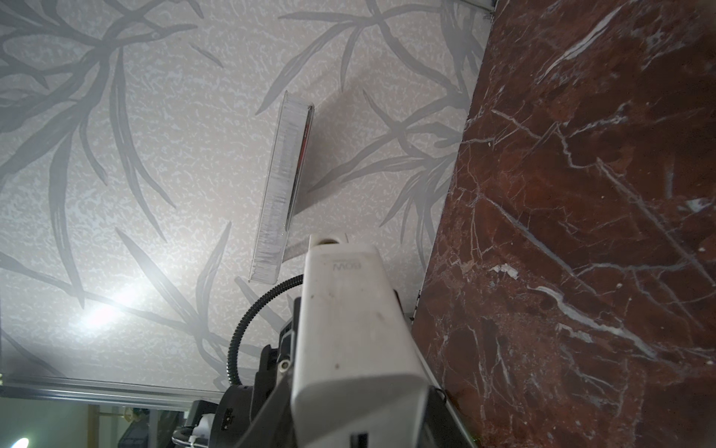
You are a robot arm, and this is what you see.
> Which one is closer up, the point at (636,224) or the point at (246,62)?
Closer: the point at (636,224)
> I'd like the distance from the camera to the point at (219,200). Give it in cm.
Its depth is about 58.3 cm.
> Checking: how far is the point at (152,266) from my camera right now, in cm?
59.1 cm.
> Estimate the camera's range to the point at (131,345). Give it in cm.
Close to 61.9 cm.
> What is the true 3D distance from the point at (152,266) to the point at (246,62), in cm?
The distance is about 48.3 cm.
